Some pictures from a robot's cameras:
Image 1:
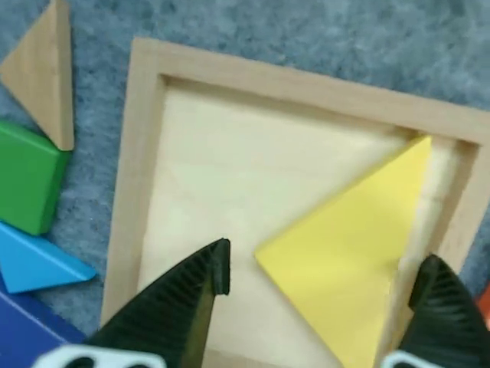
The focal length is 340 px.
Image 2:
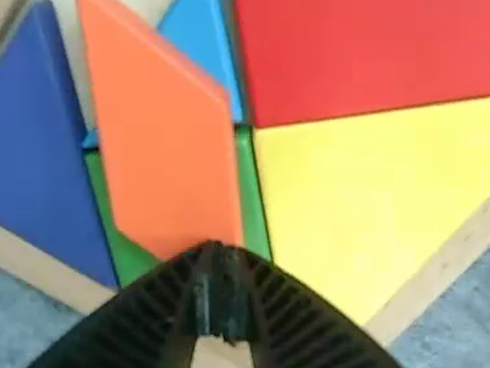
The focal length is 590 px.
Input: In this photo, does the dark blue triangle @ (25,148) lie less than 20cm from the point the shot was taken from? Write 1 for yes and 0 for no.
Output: 1
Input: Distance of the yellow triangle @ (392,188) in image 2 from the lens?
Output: about 12.5cm
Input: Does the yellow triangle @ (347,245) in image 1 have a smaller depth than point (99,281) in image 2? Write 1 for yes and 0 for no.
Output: 1
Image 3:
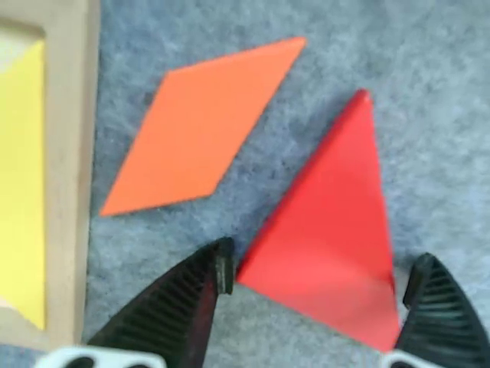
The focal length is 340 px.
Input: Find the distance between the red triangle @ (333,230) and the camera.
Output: about 10.2cm
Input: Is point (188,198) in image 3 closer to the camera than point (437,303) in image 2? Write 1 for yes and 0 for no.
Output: 1
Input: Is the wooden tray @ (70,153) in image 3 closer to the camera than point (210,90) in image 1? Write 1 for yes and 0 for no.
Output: 1
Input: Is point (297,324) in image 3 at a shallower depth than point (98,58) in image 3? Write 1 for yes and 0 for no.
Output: 0
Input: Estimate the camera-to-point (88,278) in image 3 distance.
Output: about 12.3cm
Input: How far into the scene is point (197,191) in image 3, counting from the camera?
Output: about 9.7cm
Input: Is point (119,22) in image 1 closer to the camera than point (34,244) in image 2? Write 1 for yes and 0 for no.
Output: 1
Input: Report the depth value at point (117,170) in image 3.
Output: about 10.5cm
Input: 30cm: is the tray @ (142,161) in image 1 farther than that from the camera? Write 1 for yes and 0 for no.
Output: 0
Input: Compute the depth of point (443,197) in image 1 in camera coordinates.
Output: about 11.7cm
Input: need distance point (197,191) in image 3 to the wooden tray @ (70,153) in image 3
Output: about 3.5cm
